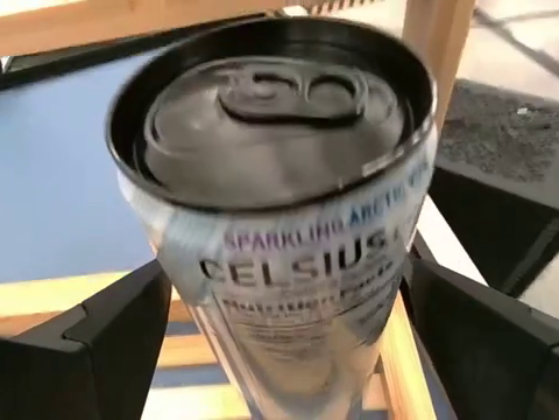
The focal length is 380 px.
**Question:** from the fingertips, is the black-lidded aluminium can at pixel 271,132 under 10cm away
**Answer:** Yes

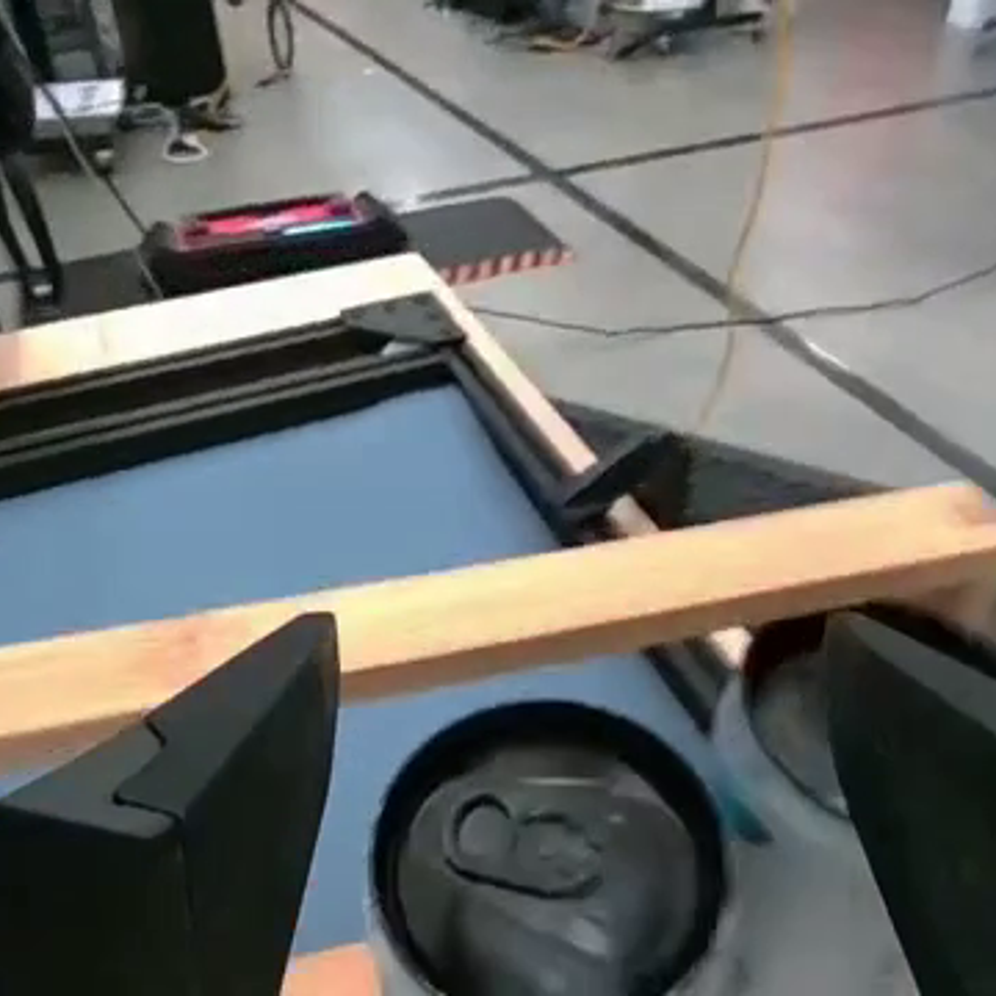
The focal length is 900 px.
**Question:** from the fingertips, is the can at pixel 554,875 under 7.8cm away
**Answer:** Yes

